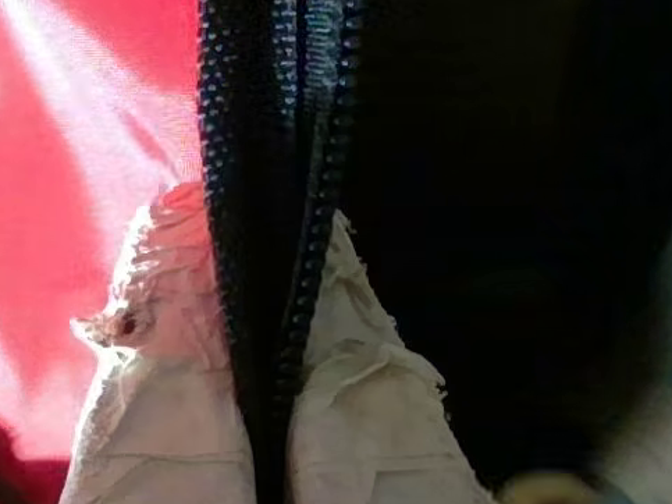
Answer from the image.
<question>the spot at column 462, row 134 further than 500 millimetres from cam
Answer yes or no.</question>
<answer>No</answer>
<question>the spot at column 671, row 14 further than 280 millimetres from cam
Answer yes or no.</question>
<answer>No</answer>
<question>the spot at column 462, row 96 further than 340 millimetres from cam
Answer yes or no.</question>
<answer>No</answer>
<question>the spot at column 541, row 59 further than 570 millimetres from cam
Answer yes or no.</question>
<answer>No</answer>
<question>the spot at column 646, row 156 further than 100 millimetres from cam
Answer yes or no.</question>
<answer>Yes</answer>
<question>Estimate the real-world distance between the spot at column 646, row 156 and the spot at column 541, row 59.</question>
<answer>3.5 centimetres</answer>
